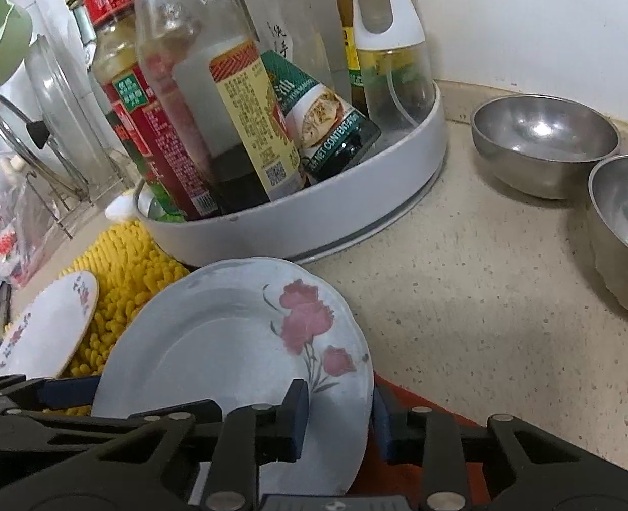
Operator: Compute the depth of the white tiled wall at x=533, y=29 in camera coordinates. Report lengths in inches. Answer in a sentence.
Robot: From where the picture was taken, the white tiled wall at x=533, y=29 is about 9.7 inches away.
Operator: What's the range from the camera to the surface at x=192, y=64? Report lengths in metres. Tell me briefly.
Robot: The surface at x=192, y=64 sits 0.190 metres from the camera.
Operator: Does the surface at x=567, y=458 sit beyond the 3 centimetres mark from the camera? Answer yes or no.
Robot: Yes.
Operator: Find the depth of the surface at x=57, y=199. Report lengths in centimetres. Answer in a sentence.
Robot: Relative to the camera, the surface at x=57, y=199 sits at a depth of 47.1 centimetres.
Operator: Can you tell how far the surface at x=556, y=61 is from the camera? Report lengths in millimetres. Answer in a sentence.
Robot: From the lens, the surface at x=556, y=61 is about 249 millimetres away.
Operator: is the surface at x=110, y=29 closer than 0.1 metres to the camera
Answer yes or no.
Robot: No.
